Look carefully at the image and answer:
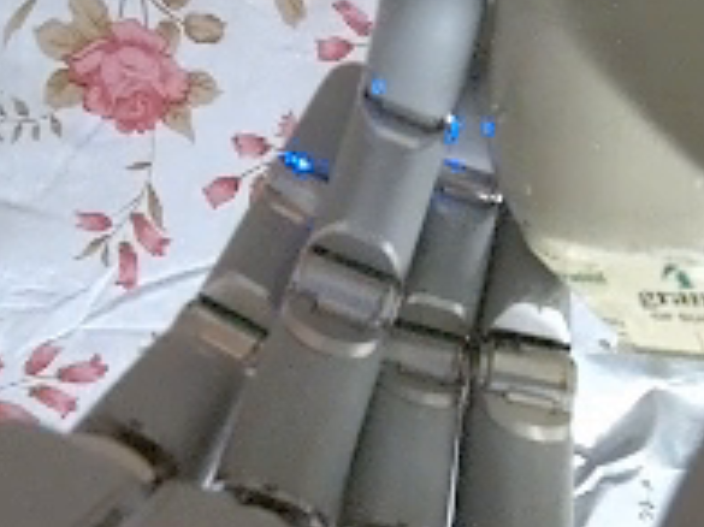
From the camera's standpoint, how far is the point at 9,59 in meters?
0.43

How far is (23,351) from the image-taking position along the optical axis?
0.42 metres

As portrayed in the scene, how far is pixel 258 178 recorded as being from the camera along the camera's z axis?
1.491 ft

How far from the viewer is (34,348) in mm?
420
